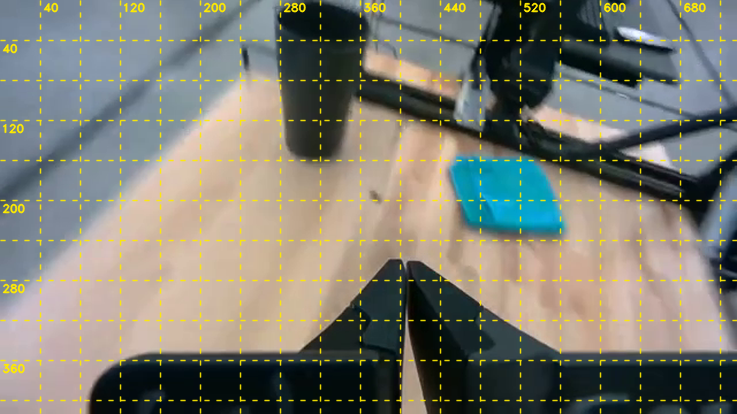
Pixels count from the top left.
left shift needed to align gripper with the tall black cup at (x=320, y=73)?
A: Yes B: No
A
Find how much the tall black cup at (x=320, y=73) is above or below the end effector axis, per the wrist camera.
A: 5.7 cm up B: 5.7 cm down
A
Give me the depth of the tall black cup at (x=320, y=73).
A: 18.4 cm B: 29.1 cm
B
